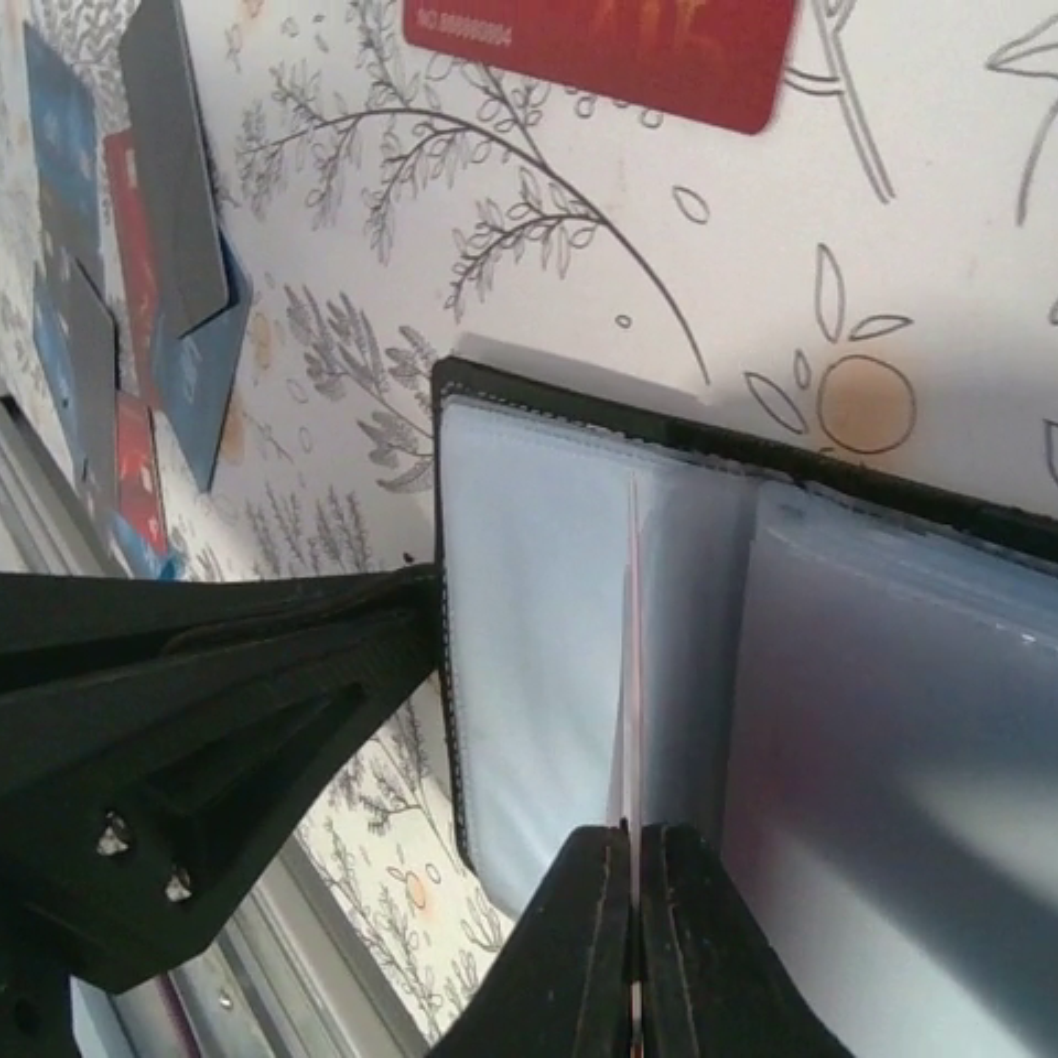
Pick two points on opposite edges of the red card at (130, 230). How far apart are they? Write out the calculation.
True span ≈ 8.5 cm
Edge pixels: (123, 131), (143, 399)
Span in pixels = √((143 - 123)² + (399 - 131)²) = 269 px
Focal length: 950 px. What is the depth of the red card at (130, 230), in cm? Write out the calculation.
Depth = focal length · true span / span in pixels = 950 · 8.5 / 269 = 30.0 cm
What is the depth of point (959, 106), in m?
0.090
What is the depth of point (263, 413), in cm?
24.1
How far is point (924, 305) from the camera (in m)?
0.097
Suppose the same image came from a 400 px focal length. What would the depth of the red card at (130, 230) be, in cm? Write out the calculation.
Depth = focal length · true span / span in pixels = 400 · 8.5 / 269 = 12.6 cm
